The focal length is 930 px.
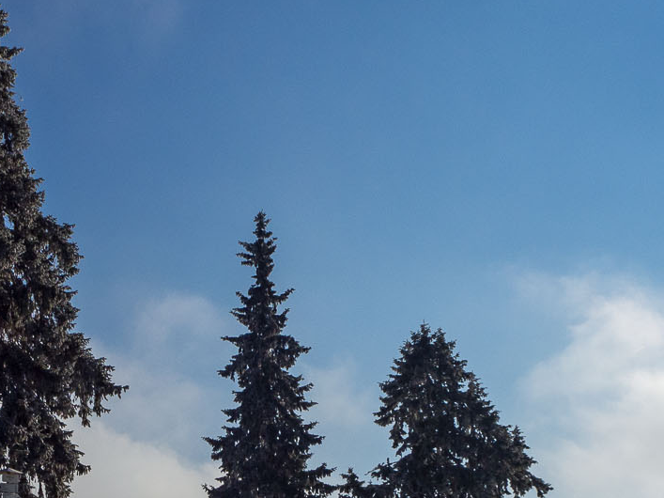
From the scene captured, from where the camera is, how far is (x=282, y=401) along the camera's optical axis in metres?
29.2

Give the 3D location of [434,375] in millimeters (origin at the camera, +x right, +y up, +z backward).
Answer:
(3262, -4198, -30850)

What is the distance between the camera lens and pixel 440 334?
104 feet

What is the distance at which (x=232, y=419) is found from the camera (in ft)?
96.6

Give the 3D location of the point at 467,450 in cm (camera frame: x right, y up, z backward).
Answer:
(423, -648, -2988)

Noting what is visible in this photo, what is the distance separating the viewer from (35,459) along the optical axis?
56.2 ft

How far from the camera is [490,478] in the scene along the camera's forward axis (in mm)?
29346

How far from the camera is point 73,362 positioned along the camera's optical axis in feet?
60.7

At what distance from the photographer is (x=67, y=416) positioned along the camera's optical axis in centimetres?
1802

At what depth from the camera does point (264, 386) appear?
29485 millimetres

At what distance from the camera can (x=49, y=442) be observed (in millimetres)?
17492

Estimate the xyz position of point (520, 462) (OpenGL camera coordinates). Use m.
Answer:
(6.02, -6.97, -30.44)
